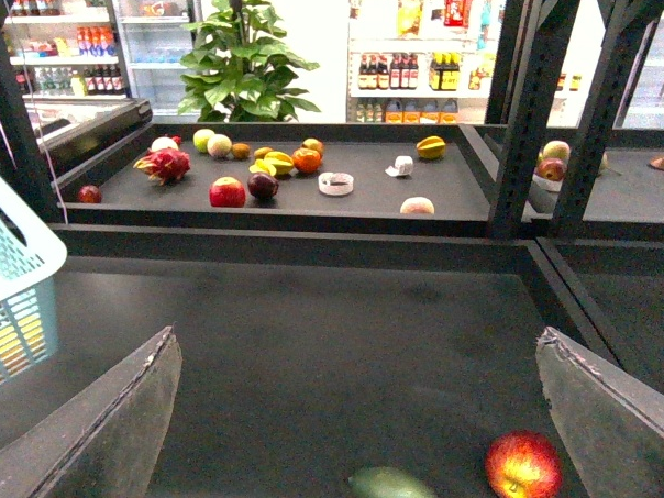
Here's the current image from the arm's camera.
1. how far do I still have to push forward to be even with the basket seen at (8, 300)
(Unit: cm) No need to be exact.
26 centimetres
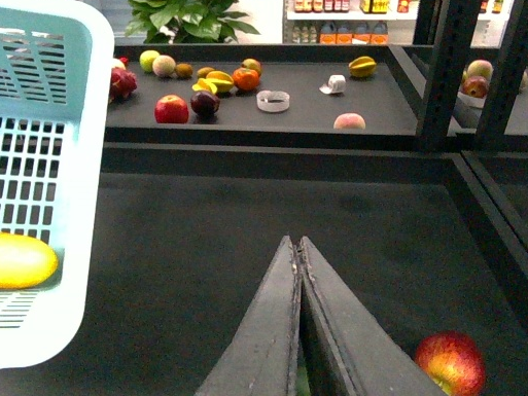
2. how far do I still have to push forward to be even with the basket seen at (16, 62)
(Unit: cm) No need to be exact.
32 centimetres
